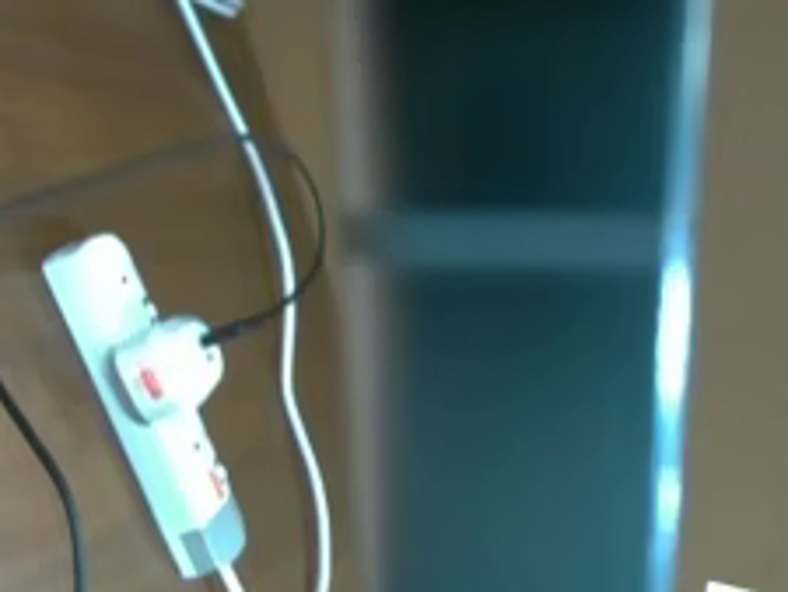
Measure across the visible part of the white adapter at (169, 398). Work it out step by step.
Real size ≈ 20.3 cm
Endpoints: (94, 234), (238, 550)
Apparent size = √((238 − 94)² + (550 − 234)²) = 347 px
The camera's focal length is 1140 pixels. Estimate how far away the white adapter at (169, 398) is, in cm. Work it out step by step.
Depth = focal length × real size / apparent size = 1140 × 20.3 / 347 = 66.7 cm
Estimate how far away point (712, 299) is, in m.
0.974
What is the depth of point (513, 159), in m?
0.049
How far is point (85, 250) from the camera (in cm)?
62.0
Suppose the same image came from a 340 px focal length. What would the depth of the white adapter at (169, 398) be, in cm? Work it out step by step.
Depth = focal length × real size / apparent size = 340 × 20.3 / 347 = 19.9 cm
